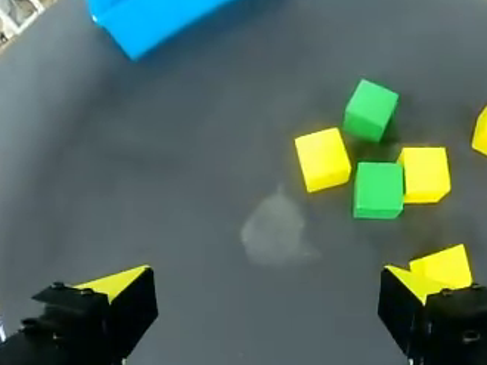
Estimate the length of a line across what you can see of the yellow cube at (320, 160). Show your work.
Physical span ≈ 3.0 cm
Endpoints: (300, 166), (345, 153)
Apparent span = sqrt((345 - 300)^2 + (166 - 153)^2) = 47 px
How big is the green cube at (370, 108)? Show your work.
Physical span ≈ 4.0 cm
Endpoints: (357, 135), (382, 86)
Apparent span = sqrt((382 - 357)^2 + (135 - 86)^2) = 55 px
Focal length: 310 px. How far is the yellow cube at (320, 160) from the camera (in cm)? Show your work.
Depth = focal length * physical span / apparent span = 310 * 3.0 / 47 = 19.8 cm
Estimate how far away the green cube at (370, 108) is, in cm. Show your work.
Depth = focal length * physical span / apparent span = 310 * 4.0 / 55 = 22.5 cm
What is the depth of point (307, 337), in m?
0.182
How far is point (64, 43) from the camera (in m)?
0.352
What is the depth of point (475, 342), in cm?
5.7
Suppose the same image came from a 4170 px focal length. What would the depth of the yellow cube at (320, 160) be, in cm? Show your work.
Depth = focal length * physical span / apparent span = 4170 * 3.0 / 47 = 266.2 cm
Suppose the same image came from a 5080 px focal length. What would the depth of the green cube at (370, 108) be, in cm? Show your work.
Depth = focal length * physical span / apparent span = 5080 * 4.0 / 55 = 369.5 cm
